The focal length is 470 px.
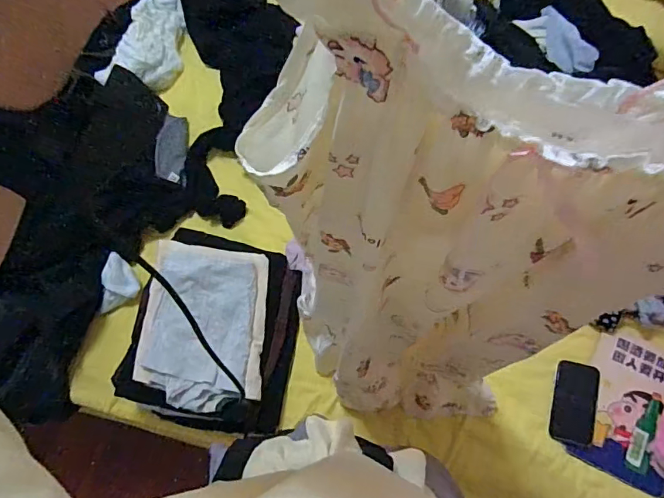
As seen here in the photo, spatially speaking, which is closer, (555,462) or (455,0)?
(555,462)

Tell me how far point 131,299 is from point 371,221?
2.521 ft

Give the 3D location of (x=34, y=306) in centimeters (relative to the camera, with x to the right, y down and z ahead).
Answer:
(-56.6, 10.9, 89.8)

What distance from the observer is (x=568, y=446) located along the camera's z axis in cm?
88.7

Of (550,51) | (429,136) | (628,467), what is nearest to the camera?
(429,136)

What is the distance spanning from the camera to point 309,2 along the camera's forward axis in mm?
205

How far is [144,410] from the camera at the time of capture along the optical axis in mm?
946

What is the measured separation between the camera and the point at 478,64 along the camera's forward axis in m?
0.26

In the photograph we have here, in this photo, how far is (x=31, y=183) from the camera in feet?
2.72

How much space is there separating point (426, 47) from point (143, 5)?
121.6cm

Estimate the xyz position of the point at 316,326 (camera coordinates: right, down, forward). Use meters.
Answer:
(-0.030, 0.146, 0.886)

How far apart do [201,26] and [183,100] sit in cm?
21.5

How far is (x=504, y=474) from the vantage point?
34.14 inches

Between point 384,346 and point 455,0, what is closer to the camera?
point 384,346

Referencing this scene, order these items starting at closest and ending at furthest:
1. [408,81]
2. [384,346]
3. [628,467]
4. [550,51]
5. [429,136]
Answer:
1. [408,81]
2. [429,136]
3. [384,346]
4. [628,467]
5. [550,51]

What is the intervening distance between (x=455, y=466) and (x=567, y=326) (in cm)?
59.7

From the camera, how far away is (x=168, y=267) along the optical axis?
2.933ft

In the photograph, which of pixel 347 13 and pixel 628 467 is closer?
pixel 347 13

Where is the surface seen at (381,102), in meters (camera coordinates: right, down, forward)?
(0.026, -0.077, 0.247)

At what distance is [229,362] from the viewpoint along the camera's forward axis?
85.8cm

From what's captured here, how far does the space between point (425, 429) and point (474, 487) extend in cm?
12.8

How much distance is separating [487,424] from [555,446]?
13.4 centimetres

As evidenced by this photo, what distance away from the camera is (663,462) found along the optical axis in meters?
0.86
